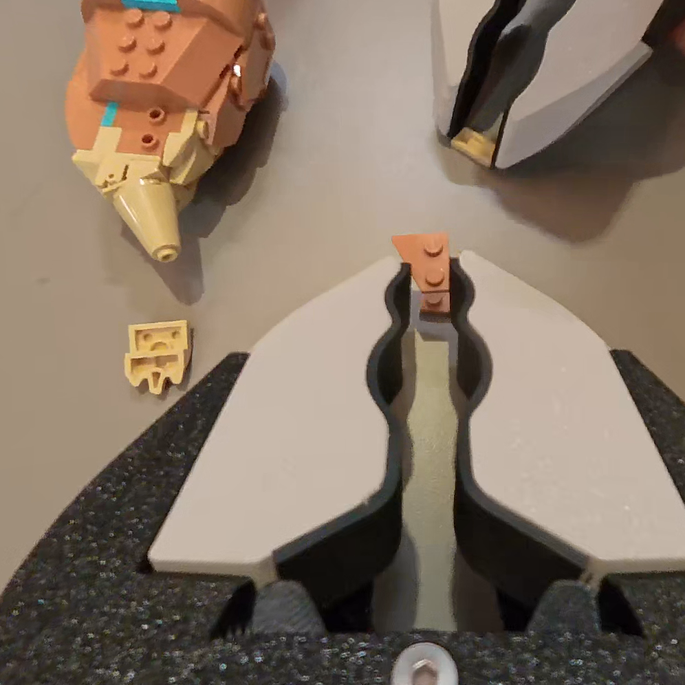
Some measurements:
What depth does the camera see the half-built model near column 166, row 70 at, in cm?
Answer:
15.4 centimetres
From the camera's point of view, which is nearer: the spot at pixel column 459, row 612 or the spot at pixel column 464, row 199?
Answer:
The spot at pixel column 459, row 612
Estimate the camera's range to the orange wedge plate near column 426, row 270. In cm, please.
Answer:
14.1 centimetres
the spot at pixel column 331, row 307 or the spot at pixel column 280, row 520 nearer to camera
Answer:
The spot at pixel column 280, row 520
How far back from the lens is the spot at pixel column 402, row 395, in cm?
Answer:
15.9 centimetres
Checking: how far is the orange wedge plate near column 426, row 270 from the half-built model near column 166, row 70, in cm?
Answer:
8.9 centimetres
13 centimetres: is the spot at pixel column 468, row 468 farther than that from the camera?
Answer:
No
